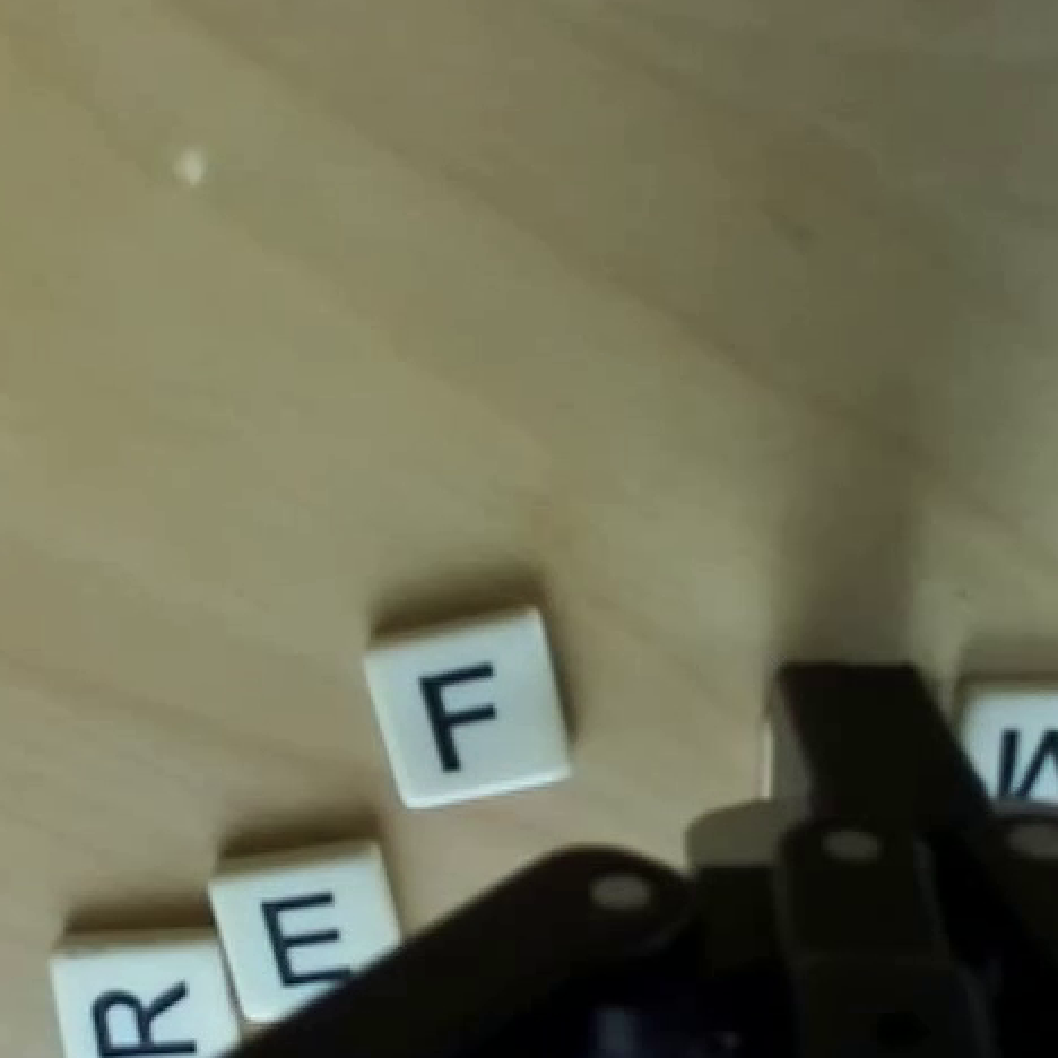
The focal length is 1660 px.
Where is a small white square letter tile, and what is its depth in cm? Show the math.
Position in the image: (134, 982)
Edges: (58, 1023), (230, 994)
Apparent size = sqrt((230 - 58)**2 + (1023 - 994)**2) = 174 px
True size ~ 1.9 cm
Distance from the camera = focal length * true size / apparent size = 1660 * 1.9 / 174 = 18.1 cm
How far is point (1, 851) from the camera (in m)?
0.181
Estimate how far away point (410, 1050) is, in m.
0.102
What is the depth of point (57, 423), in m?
0.166
